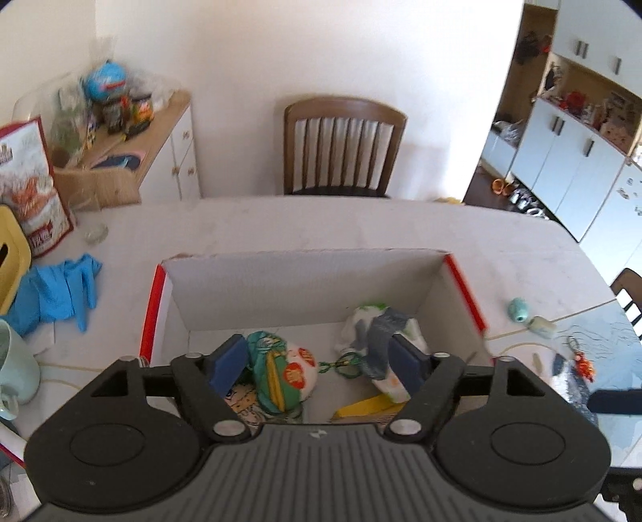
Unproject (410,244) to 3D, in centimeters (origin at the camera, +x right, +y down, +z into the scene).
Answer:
(14.8, -3.7, 46.5)

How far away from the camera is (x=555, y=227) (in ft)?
1.943

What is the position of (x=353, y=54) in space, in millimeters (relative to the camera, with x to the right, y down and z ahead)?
(128, -760, 869)

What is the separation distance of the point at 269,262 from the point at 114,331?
0.223m

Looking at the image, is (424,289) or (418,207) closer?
(424,289)

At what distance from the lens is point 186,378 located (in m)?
0.080

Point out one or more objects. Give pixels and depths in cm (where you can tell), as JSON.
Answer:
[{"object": "wooden chair", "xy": [345, 149], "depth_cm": 109.4}, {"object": "white plastic bag", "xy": [356, 327], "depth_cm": 31.7}, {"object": "red cardboard box", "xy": [466, 289], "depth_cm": 26.0}, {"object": "teal trinket", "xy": [520, 311], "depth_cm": 36.4}, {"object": "pale green mug", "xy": [16, 366]}, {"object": "yellow packet", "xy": [367, 408], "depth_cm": 24.7}]

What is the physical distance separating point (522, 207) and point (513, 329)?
2.389 m

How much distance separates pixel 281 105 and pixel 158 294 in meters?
0.972

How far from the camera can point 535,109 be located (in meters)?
1.802

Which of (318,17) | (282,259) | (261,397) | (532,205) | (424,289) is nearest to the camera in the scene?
(261,397)

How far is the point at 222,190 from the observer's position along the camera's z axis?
118.5cm

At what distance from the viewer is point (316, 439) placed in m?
0.056

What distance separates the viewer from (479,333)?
23.4cm

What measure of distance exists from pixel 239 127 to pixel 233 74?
0.699ft

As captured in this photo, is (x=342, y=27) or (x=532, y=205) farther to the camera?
(x=532, y=205)

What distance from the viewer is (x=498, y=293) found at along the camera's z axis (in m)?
0.411

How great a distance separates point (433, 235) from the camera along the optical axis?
48.9 centimetres
